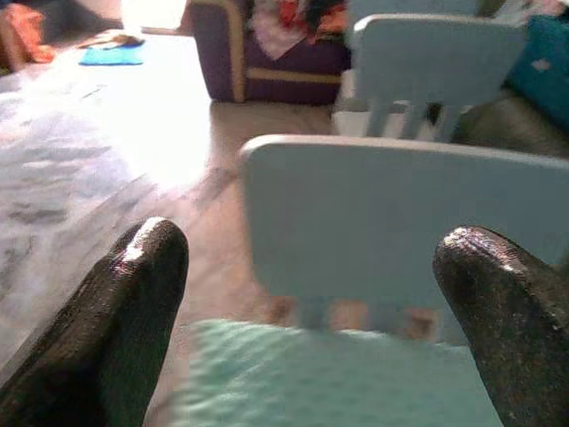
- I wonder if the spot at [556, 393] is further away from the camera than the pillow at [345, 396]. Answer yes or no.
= No.
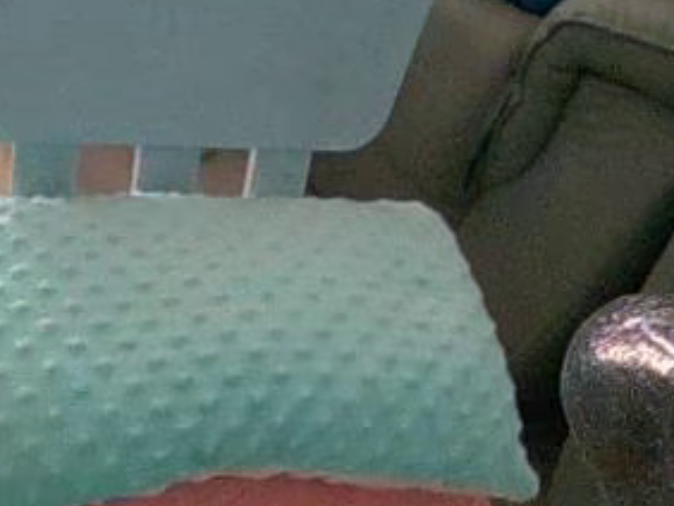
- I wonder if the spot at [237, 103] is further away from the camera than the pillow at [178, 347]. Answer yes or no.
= Yes.
